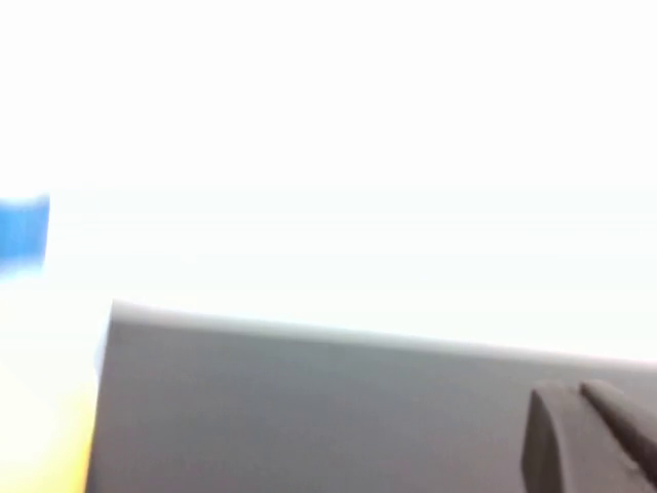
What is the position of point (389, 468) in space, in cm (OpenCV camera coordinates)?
(4.4, 13.6, 39.4)

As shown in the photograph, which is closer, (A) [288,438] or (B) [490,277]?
(A) [288,438]

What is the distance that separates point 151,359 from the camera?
1.561ft

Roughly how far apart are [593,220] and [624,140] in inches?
2.87

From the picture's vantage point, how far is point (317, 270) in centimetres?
55.1

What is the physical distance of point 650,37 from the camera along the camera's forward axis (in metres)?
0.52

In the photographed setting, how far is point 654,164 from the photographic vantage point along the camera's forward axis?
54.9 centimetres

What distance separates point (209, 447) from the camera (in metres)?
0.39

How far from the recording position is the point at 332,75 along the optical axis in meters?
0.52

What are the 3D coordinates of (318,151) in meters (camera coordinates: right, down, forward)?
(-0.001, -0.087, 0.527)

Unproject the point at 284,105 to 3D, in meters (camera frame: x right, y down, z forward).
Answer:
(-0.030, -0.125, 0.521)

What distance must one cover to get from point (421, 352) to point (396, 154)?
0.17m

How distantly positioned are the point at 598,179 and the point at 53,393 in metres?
0.46

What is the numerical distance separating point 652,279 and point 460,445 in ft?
0.90

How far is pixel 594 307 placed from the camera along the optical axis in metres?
0.58

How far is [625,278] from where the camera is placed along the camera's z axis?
0.57 meters

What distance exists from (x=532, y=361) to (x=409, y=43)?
29.7cm

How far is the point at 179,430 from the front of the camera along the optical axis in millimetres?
399

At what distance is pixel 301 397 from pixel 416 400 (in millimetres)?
91
